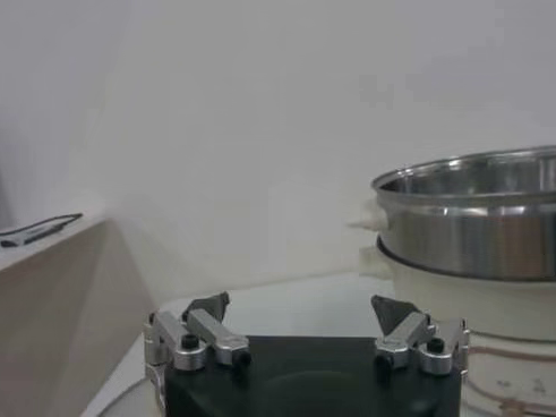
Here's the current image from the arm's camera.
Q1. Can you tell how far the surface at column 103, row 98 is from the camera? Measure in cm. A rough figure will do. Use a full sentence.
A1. From where the picture was taken, the surface at column 103, row 98 is about 71 cm away.

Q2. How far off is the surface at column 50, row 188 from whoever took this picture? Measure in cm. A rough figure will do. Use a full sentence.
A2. Along the camera's viewing axis, the surface at column 50, row 188 is 75 cm out.

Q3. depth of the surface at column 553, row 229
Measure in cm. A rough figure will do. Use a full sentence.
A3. From the lens, the surface at column 553, row 229 is about 27 cm away.

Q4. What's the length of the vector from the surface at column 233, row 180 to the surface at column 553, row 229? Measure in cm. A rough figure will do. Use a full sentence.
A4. The surface at column 233, row 180 and the surface at column 553, row 229 are 53 cm apart.

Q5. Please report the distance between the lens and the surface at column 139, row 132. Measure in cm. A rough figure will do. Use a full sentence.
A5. From the viewpoint of this photo, the surface at column 139, row 132 is 71 cm away.

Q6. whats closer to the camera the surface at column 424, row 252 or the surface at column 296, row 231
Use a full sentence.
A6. Measured from the camera, the closer of the surface at column 424, row 252 and the surface at column 296, row 231 is the surface at column 424, row 252.

